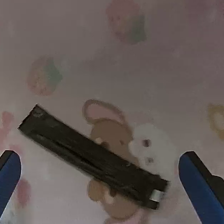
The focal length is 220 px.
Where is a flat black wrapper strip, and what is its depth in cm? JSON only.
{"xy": [91, 156], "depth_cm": 13.3}
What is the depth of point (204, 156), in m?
0.138
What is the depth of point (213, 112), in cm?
15.8
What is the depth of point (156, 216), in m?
0.114
